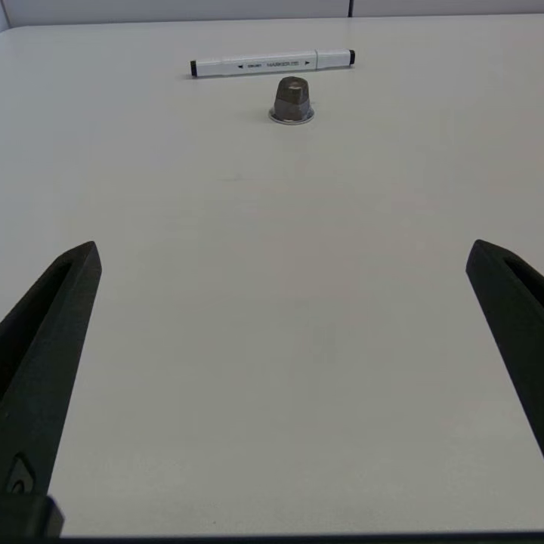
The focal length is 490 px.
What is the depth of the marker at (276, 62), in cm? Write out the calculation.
Real span ≈ 15.3 cm
Edges: (191, 68), (353, 57)
Span in pixels = sqrt((353 - 191)^2 + (68 - 57)^2) = 162 px
Depth = focal length * real span / span in pixels = 490 * 15.3 / 162 = 46.3 cm
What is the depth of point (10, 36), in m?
0.570
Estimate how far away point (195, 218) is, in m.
0.297
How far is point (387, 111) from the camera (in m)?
0.397
